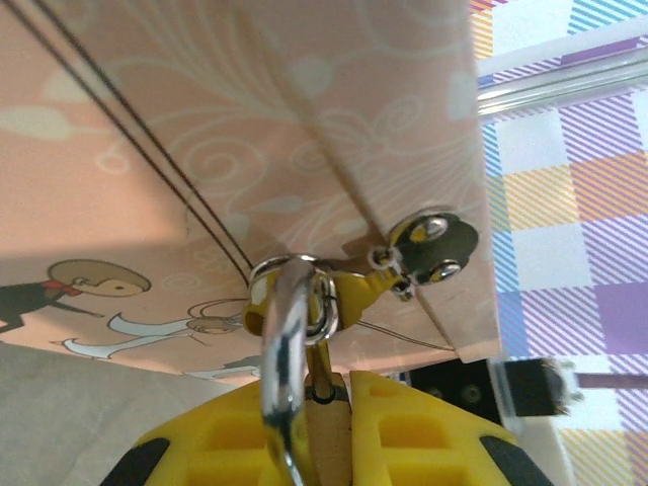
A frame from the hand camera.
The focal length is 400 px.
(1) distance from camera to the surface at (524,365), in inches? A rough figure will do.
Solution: 7
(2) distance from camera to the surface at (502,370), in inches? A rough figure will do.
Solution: 7
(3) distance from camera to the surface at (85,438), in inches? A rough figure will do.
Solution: 5
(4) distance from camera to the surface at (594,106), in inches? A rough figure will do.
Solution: 22
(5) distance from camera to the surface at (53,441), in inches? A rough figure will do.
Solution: 5
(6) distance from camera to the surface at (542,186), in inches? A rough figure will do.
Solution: 23
